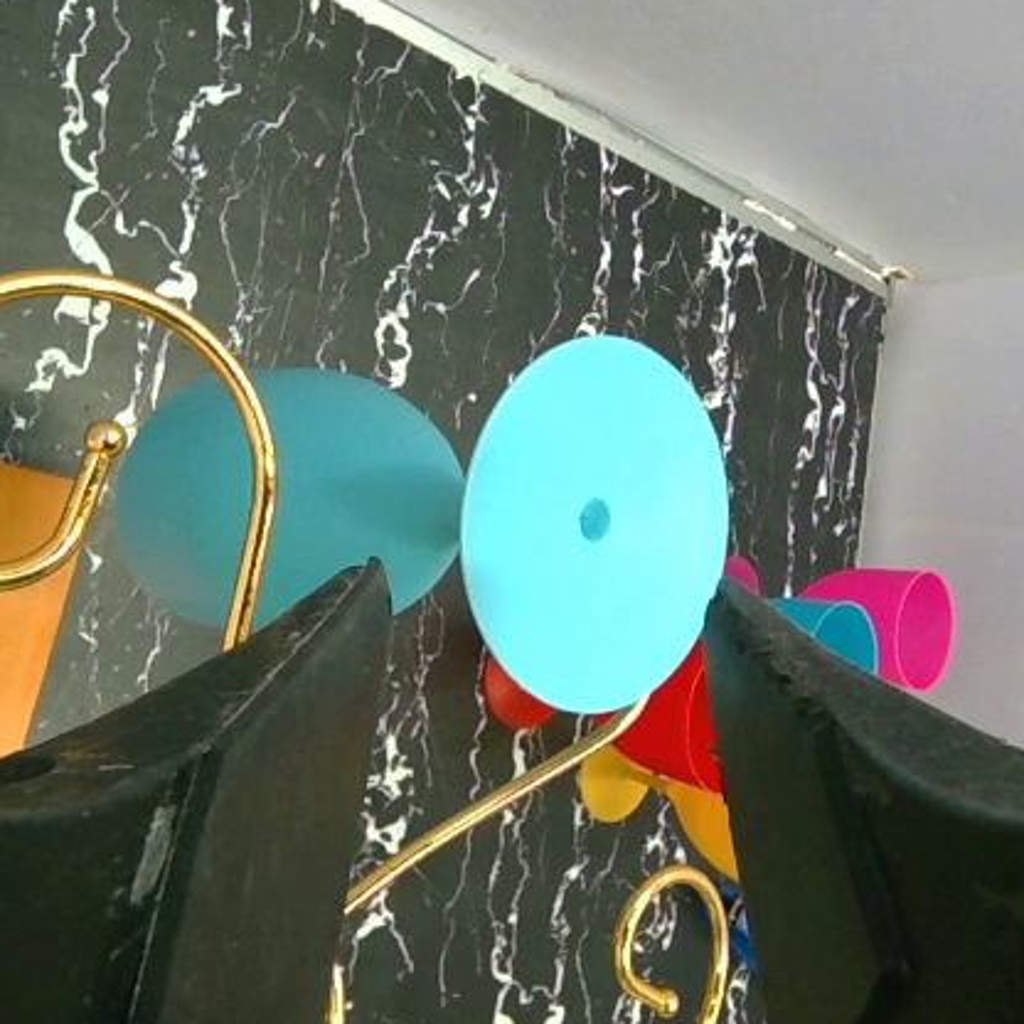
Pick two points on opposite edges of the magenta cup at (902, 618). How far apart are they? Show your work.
Actual size ≈ 9.1 cm
Endpoints: (854, 570), (946, 662)
Apparent size = √((946 − 854)² + (662 − 570)²) = 130 px
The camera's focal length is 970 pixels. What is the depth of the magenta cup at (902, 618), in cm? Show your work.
Distance from the camera = focal length × actual size / apparent size = 970 × 9.1 / 130 = 67.9 cm
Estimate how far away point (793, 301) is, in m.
0.828
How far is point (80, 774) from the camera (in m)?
0.071
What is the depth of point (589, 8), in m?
0.567
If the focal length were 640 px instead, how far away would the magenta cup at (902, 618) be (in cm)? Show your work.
Distance from the camera = focal length × actual size / apparent size = 640 × 9.1 / 130 = 44.8 cm
